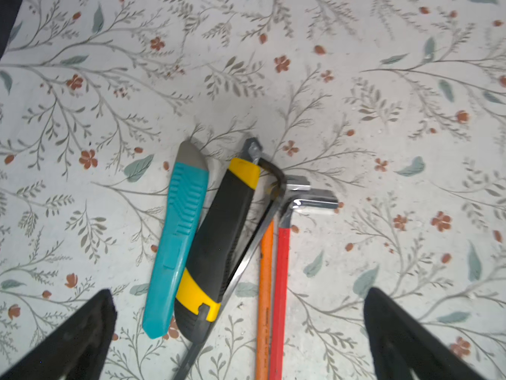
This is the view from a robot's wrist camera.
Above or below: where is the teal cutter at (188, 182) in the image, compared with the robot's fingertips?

In the image, the teal cutter at (188, 182) is above the robot's fingertips.

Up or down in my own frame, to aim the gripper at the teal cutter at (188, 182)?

Shift down.

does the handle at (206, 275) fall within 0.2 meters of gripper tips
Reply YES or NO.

YES

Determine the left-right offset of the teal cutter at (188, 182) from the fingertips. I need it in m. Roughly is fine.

Best guess: 0.04 meters to the left.

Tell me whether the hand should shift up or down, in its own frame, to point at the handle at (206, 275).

Move down.

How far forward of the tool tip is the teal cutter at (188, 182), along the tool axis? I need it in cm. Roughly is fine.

13 centimeters from the fingertips.

